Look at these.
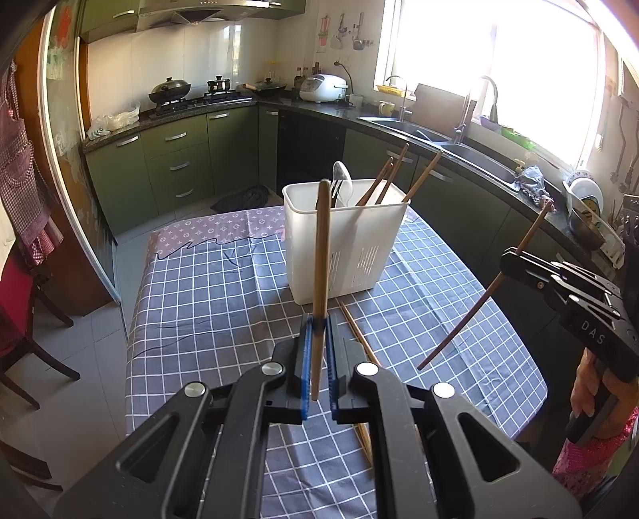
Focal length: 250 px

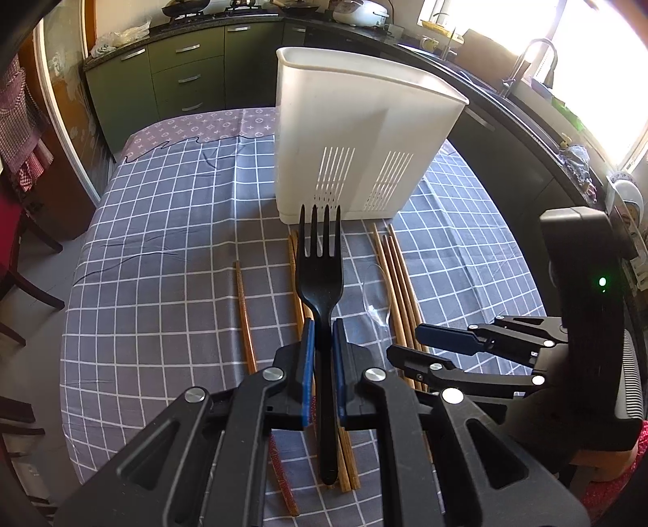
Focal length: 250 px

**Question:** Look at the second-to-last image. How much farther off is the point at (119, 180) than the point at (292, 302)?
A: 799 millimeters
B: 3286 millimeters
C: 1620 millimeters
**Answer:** A

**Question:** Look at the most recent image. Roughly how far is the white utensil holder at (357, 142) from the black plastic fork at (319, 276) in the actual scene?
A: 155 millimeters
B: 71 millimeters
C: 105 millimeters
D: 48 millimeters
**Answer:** C

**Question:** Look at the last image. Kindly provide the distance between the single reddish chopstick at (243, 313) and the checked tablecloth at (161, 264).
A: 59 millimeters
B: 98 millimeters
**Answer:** B

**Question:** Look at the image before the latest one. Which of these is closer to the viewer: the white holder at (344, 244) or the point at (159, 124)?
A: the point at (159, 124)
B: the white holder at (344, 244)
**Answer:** B

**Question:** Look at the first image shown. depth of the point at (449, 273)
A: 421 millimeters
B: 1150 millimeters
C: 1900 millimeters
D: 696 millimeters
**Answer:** A

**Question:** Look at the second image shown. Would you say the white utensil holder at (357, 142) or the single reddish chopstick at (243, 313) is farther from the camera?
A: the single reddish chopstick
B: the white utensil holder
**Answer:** A

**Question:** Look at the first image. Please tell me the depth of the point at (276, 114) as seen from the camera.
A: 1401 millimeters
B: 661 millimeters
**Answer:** A

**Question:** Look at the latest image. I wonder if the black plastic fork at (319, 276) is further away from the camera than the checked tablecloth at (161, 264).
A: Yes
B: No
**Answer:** B

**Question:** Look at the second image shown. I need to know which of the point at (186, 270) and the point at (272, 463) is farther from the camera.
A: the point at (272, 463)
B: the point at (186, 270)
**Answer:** B

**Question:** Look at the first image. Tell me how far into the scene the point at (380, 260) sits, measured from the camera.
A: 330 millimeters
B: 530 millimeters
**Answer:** A

